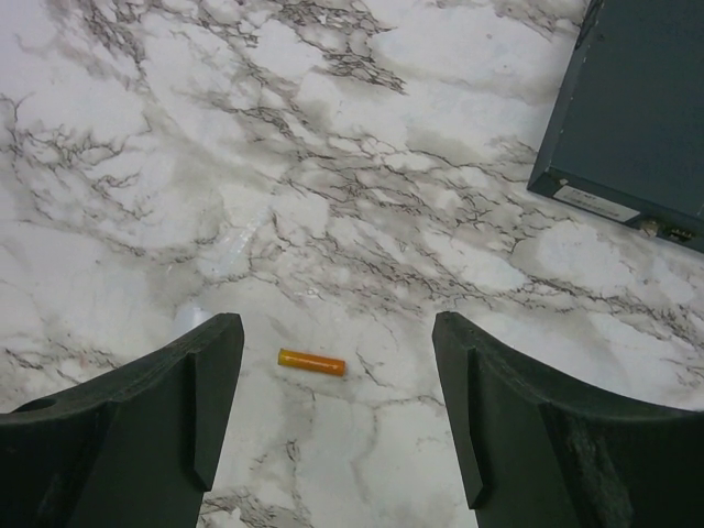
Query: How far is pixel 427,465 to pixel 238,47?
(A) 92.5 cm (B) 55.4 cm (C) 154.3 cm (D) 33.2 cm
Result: D
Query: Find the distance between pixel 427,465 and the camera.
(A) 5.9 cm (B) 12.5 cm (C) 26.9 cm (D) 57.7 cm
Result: C
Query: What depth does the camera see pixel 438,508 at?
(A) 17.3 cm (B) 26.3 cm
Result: B
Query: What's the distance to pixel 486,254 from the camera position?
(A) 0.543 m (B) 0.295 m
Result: B
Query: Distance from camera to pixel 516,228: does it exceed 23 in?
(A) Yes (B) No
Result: B
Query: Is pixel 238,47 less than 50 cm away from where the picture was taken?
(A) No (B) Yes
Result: B
